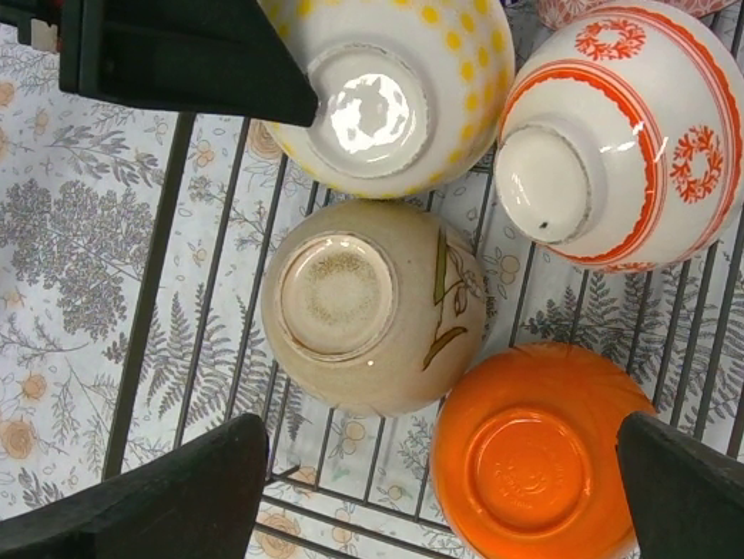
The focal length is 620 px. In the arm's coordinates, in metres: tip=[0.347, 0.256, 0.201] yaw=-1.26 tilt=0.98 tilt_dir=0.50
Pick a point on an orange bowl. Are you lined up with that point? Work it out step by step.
Orange bowl: pixel (533, 465)
Going straight down, the gripper lands at: (520, 413)
Gap right in the image ≈ 0.004 m
Gap up in the image ≈ -0.022 m
Image right, in the arm's axes = (cos(yaw), sin(yaw)) = (cos(-1.26), sin(-1.26)) = (0.306, -0.952)
Image up, in the arm's axes = (-sin(yaw), cos(yaw)) = (0.952, 0.306)
Move = gap right × image right + gap up × image up = 0.004 × (0.306, -0.952) + (-0.022) × (0.952, 0.306) = (-0.020, -0.011) m
Goal = tip + move = (0.347, 0.256) + (-0.020, -0.011) = (0.327, 0.245) m
Distance to move = √((-0.020)² + (-0.011)²) = 0.023 m
Lined up (within 0.02 m)? 0.023 ≥ 0.02, so no
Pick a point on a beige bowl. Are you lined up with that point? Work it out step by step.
Beige bowl: pixel (369, 307)
Going straight down, the gripper lands at: (520, 413)
Gap right in the image ≈ -0.065 m
Gap up in the image ≈ 0.046 m
Image right, in the arm's axes = (cos(yaw), sin(yaw)) = (cos(-1.26), sin(-1.26)) = (0.306, -0.952)
Image up, in the arm's axes = (-sin(yaw), cos(yaw)) = (0.952, 0.306)
Move = gap right × image right + gap up × image up = -0.065 × (0.306, -0.952) + 0.046 × (0.952, 0.306) = (0.024, 0.076) m
Goal = tip + move = (0.347, 0.256) + (0.024, 0.076) = (0.371, 0.332) m
Distance to move = √(0.024² + 0.076²) = 0.080 m
Lined up (within 0.02 m)? 0.080 ≥ 0.02, so no
